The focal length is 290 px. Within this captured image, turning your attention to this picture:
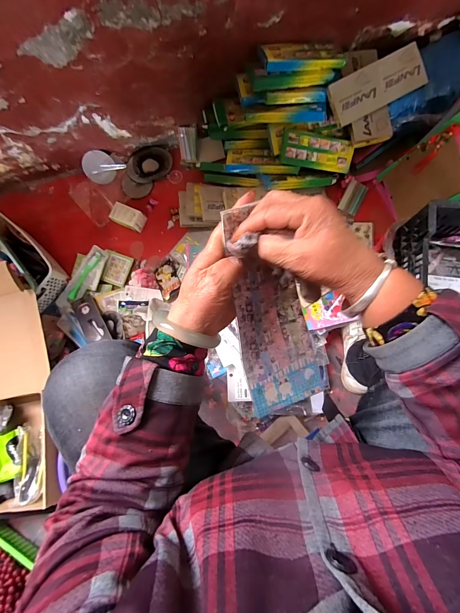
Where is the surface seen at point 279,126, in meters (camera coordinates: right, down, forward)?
(0.119, -0.427, 0.696)

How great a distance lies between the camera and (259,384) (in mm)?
365

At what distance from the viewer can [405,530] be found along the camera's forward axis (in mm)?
187

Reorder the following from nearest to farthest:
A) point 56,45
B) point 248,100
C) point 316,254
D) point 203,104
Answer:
point 316,254 → point 56,45 → point 248,100 → point 203,104

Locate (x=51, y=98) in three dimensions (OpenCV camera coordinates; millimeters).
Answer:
(-402, -469, 661)

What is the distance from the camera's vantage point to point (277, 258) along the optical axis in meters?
0.249

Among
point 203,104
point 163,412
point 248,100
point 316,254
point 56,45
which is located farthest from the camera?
point 203,104

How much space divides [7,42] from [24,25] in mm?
53

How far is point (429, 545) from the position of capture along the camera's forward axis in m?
0.173

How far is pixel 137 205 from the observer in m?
0.858

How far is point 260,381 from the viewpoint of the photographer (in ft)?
1.197

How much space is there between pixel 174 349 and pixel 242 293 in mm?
94

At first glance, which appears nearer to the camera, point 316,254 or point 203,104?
point 316,254

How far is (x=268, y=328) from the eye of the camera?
1.169ft

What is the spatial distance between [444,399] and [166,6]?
74.8 centimetres

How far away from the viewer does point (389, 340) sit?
0.249 meters

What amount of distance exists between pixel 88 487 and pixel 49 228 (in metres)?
0.934

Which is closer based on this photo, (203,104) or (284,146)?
(284,146)

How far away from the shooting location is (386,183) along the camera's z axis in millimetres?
754

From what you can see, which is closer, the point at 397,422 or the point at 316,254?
the point at 316,254

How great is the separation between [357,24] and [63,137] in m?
0.744

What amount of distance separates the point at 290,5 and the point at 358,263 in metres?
0.650

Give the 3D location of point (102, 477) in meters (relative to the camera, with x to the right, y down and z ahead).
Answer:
(-0.115, 0.155, 0.264)
